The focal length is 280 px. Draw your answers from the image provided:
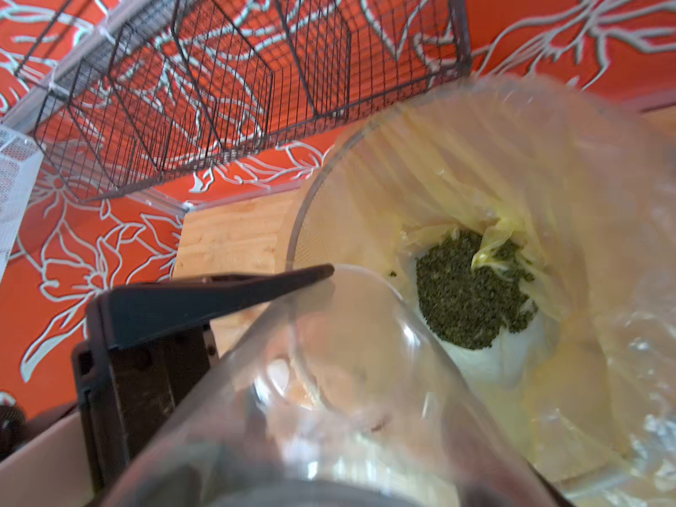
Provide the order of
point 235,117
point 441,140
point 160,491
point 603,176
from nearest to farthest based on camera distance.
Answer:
point 160,491
point 603,176
point 441,140
point 235,117

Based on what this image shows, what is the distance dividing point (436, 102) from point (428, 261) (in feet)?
0.873

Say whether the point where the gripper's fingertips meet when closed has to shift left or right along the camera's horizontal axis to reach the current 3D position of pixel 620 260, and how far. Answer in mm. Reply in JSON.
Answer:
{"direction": "right", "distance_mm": 134}

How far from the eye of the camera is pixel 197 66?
0.400 metres

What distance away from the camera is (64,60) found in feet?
1.264

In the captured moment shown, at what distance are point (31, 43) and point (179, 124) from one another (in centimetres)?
20.0

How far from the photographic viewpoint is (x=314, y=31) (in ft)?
1.140

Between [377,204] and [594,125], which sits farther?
[377,204]

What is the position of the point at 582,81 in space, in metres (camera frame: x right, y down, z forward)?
(0.332, -0.218, 0.391)

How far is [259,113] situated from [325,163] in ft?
0.957

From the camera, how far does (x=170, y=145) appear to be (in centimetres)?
58.1

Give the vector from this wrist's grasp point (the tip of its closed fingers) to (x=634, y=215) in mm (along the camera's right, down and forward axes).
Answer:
(137, -65, 37)

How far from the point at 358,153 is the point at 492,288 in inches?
10.95

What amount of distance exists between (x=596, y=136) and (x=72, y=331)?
3.043 feet

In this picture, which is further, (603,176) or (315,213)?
(315,213)

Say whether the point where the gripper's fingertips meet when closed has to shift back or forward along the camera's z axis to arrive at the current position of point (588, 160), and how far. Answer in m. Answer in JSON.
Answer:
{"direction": "forward", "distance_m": 0.053}

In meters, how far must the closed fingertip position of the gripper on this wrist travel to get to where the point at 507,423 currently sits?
0.393

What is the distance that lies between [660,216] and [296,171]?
599 millimetres

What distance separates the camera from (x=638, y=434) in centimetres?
12.6

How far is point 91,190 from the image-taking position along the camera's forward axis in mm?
691

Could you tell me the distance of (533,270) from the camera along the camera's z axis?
37.6cm

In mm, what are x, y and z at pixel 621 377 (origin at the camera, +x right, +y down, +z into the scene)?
(129, 52, 134)

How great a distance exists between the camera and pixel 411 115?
0.234 meters

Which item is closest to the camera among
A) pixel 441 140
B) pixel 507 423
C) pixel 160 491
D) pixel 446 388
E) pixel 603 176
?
pixel 160 491

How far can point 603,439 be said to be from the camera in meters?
0.142

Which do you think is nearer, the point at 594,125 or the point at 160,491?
the point at 160,491

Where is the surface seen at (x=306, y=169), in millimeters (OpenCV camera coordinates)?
(-73, -179, 640)
